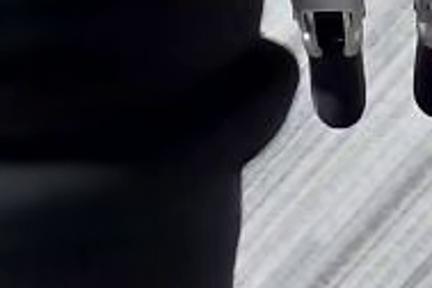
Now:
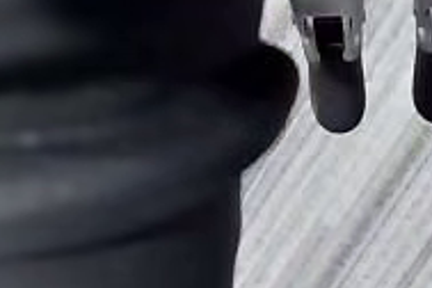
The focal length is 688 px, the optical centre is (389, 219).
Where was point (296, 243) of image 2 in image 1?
[282, 254]
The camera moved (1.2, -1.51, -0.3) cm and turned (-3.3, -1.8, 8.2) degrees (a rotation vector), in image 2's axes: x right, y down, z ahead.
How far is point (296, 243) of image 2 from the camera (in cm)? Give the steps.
Match in image 1: (282, 254)
Lens distortion: small
Corrected for the turn = (282, 254) rotated by (3.3, 1.8, -8.2) degrees = (307, 228)
Shift in y = 228 − 243 = -15 px
Pixels from centre = 228 − 219 = 9 px
Depth = (focal length × move down − pixels from centre × move ahead) ÷ shift = (688 × (-1.51) − 9 × (-0.3)) ÷ (-15) = (-1038.88 − (-2.7)) ÷ (-15) = -1036.18 ÷ (-15) = 69.1 cm
